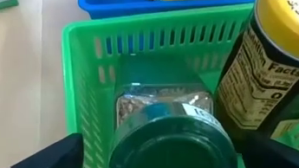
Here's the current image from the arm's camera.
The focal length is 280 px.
Relative to the camera, the surface at (146, 161) sits at a depth of 9.2 centimetres.
From the viewpoint of this photo, the surface at (266, 159) is 9.0 centimetres away.
From the viewpoint of this photo, the green bin near (71, 93) is 14.0 centimetres away.
Straight-line distance, the green-lidded jar near (172, 157) to the green bin near (71, 93): 7.0 centimetres.
